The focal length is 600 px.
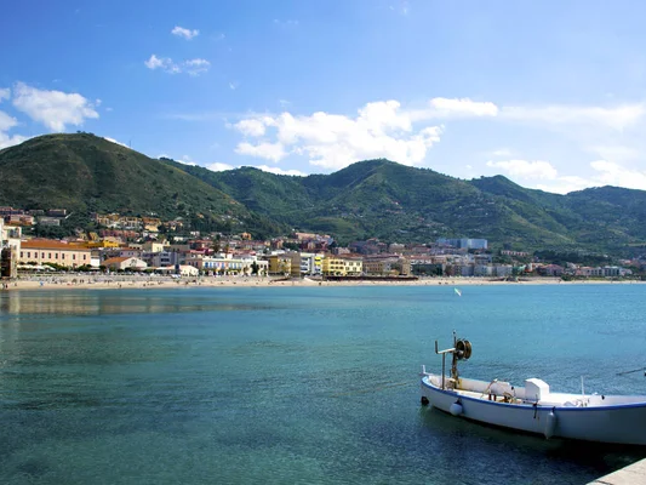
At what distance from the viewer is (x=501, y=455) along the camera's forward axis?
13.9m

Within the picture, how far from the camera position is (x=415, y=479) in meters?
12.3

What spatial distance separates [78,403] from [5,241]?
2680 inches

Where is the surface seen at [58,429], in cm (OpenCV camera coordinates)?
(-653, 463, 1485)

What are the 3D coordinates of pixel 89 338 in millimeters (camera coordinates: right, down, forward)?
(-11915, 4911, 30619)

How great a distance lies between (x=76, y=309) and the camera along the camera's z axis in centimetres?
4737

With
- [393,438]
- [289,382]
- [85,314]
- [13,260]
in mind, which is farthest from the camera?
[13,260]

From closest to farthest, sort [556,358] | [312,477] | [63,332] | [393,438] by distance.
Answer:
[312,477] → [393,438] → [556,358] → [63,332]

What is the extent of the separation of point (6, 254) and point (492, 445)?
253ft

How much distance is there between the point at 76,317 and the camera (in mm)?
41435

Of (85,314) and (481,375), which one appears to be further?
(85,314)

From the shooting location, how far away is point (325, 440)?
1463 cm

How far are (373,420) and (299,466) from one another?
155 inches

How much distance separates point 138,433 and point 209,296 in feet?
198

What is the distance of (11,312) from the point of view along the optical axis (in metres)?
43.0

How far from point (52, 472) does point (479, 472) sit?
8.79 m

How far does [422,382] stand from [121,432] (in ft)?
28.5

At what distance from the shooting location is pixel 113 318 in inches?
1630

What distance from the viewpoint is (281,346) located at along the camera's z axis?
97.2 ft

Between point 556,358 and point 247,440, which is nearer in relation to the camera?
point 247,440

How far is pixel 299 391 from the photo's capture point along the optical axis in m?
19.6

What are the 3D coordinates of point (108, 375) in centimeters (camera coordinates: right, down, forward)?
(-768, 475, 2153)

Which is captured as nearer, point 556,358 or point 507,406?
point 507,406
